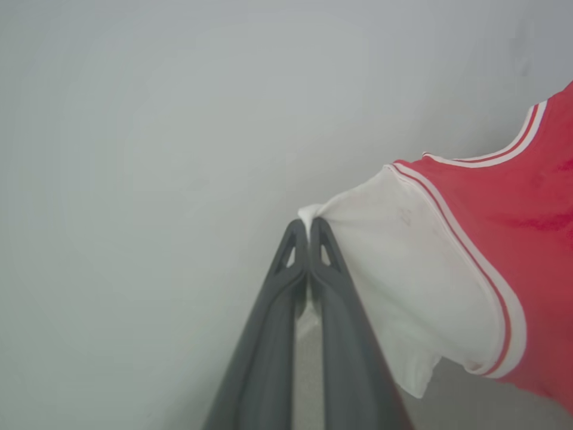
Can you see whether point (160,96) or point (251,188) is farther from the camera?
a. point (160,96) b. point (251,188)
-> b
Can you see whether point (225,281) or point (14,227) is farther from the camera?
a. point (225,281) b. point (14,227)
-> a
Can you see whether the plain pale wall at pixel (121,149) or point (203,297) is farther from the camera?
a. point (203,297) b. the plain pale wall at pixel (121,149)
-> a
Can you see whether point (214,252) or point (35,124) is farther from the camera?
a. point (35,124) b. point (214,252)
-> b
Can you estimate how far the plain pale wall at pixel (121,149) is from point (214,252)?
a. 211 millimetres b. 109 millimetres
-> a
